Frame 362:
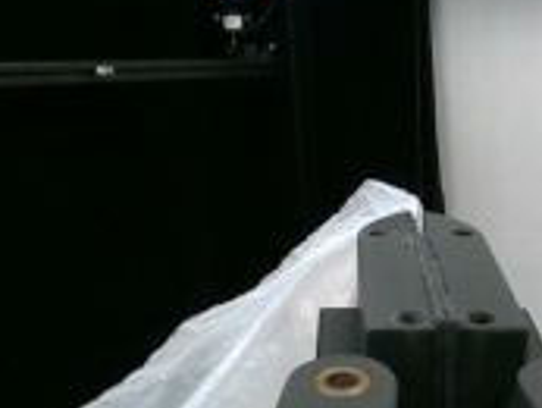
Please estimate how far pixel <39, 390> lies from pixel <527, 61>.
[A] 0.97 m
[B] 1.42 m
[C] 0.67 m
B
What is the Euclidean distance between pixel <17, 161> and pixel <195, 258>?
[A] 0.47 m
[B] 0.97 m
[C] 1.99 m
A
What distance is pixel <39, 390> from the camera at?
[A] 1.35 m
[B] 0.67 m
A
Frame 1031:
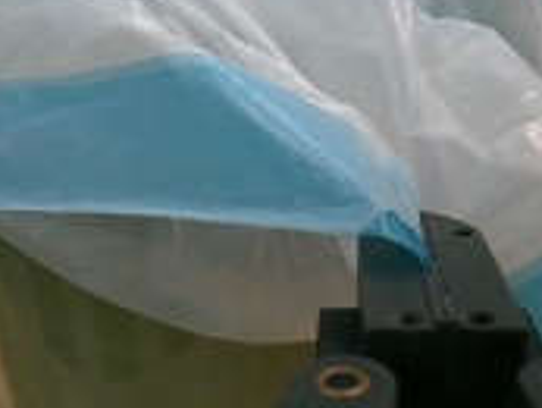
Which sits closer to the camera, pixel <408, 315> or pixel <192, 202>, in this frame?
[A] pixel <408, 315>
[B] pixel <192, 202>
A
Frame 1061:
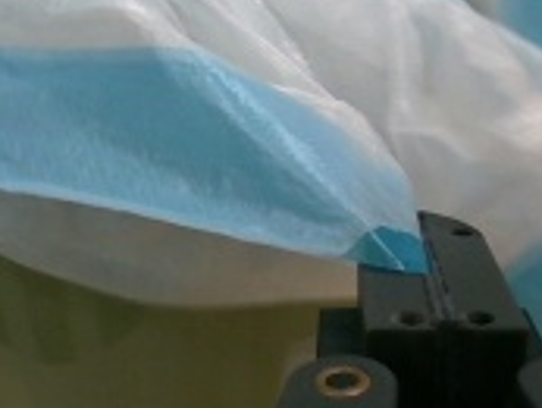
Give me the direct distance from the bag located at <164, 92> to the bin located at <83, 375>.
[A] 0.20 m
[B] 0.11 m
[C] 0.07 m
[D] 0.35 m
B
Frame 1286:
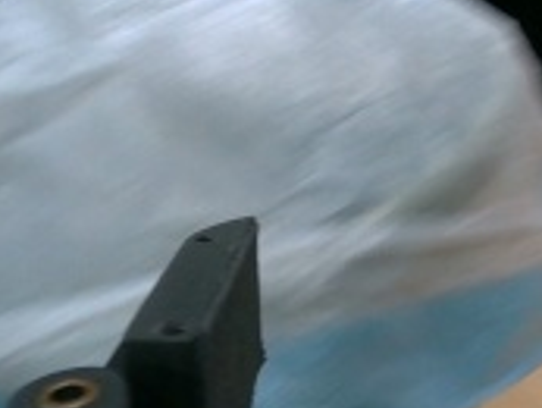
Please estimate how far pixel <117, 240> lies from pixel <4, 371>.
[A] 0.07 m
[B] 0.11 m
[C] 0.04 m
C
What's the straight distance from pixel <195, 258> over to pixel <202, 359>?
0.02 m
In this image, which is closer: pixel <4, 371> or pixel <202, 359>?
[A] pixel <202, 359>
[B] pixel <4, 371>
A
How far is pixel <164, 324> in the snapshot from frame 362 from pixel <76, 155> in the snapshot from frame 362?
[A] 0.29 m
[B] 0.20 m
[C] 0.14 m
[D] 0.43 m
D
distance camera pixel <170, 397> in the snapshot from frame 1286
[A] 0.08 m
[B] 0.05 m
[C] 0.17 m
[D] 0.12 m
A
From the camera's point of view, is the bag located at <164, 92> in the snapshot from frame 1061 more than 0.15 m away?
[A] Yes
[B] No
B
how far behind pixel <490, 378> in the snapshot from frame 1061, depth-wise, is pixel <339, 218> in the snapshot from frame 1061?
0.03 m
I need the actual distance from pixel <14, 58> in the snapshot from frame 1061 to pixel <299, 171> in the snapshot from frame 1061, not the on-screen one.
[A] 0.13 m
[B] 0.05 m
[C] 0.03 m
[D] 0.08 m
B
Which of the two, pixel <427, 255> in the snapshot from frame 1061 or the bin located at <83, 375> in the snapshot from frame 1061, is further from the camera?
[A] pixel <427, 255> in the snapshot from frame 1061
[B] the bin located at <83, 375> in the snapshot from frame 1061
B
